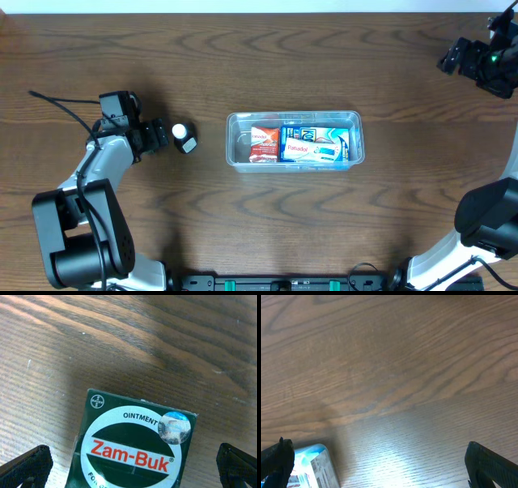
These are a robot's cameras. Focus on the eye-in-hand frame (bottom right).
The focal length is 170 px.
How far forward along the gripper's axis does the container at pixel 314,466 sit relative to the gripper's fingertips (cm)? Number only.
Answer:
15.4
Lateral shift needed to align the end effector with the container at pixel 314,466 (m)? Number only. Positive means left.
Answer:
0.118
